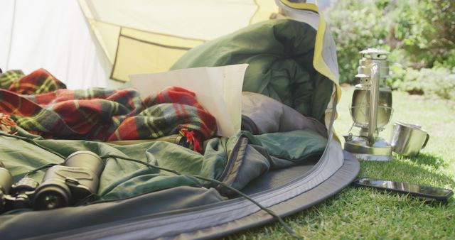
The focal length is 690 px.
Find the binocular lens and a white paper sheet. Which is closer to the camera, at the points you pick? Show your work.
Binocular lens: at (52, 197), depth ≈ 122.2 cm
White paper sheet: at (206, 91), depth ≈ 174.7 cm
Depths: 122.2 < 174.7
Closer to the camera: binocular lens
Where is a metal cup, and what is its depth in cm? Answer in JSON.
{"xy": [408, 138], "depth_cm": 187.9}
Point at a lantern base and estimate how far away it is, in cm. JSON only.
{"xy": [367, 150], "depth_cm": 183.6}
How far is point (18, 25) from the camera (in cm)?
216.1
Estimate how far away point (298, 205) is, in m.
1.36
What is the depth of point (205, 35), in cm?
236.7
